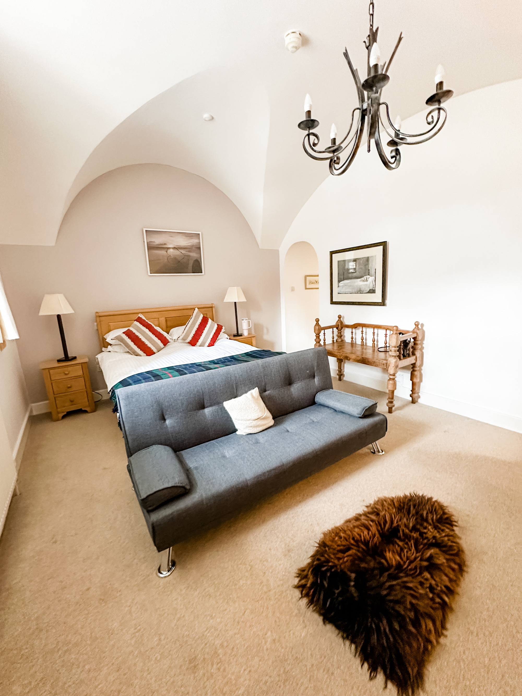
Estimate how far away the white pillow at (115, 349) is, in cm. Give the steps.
Endpoints: (102, 350), (128, 351)
Real span: about 33.2 cm
Span in the image = sqrt((128 - 102)^2 + (351 - 350)^2) = 26 px
Focal length: about 280 px
Distance = focal length * real span / span in the image = 280 * 33.2 / 26 = 357.5 cm
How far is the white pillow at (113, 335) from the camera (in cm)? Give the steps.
Endpoints: (106, 341), (129, 327)
Real span: about 33.4 cm
Span in the image = sqrt((129 - 106)^2 + (341 - 327)^2) = 27 px
Distance = focal length * real span / span in the image = 280 * 33.4 / 27 = 346.4 cm
